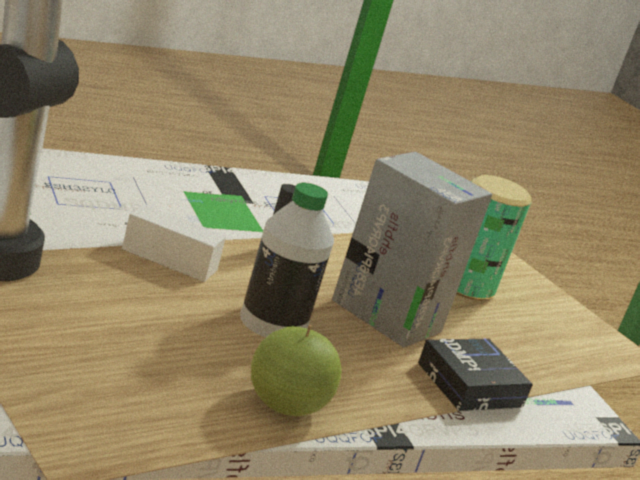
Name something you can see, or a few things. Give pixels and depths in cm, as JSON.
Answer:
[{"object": "bottle", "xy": [289, 264], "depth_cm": 98.6}, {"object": "can", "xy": [494, 237], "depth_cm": 117.0}]

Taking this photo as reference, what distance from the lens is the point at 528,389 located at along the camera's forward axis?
1.020 metres

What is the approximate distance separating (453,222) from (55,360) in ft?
1.222

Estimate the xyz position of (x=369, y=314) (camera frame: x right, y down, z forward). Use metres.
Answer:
(0.048, 0.072, 1.089)

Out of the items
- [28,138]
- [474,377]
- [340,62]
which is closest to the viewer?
[28,138]

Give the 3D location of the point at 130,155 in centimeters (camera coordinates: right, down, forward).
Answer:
(-48.6, -21.7, 287.6)

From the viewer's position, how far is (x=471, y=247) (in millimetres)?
1075

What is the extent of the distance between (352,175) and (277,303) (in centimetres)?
218.8

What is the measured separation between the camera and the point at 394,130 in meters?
3.632

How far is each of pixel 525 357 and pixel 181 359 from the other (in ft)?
1.200

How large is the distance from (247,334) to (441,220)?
0.204 m

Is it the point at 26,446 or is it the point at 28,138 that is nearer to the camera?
the point at 26,446

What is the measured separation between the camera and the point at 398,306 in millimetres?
1065

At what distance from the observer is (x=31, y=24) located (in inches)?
35.26

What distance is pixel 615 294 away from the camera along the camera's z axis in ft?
9.588

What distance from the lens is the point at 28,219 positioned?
98.9 cm

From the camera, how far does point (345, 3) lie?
13.145 feet

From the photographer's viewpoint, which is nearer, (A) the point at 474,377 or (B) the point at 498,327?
(A) the point at 474,377
